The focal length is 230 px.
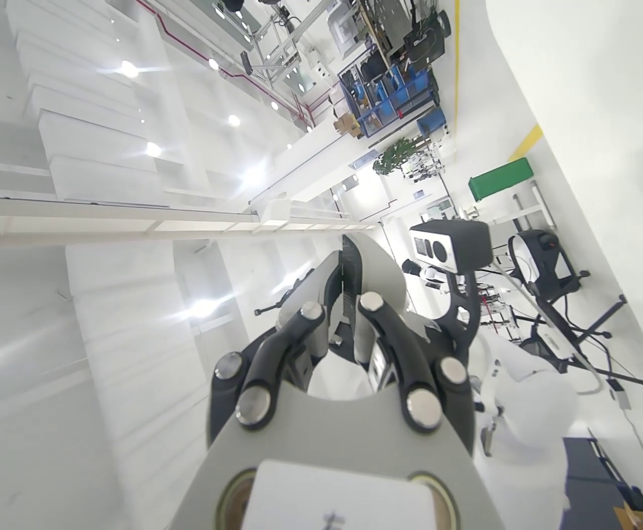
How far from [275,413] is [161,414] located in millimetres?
6045

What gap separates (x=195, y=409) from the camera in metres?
4.44

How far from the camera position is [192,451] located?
13.941ft

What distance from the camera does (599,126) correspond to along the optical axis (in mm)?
180

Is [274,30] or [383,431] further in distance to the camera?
[274,30]

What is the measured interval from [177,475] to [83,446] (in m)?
1.58

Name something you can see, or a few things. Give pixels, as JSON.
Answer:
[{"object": "zip tie", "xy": [277, 304]}]

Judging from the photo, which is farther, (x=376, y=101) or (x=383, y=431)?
(x=376, y=101)

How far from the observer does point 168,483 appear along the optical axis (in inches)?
156.04

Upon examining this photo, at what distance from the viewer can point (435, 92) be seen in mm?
4261

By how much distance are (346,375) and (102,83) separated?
795.0cm

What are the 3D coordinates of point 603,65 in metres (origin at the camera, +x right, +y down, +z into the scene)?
(0.184, -0.128, 0.155)

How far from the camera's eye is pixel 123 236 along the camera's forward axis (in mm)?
4383

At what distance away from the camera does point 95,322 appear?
3917 millimetres

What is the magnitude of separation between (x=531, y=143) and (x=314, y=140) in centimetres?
477.4

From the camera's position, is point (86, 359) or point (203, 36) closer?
point (86, 359)

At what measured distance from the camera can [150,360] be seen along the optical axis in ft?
13.84

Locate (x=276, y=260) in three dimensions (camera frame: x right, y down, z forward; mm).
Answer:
(-1826, 350, 6376)
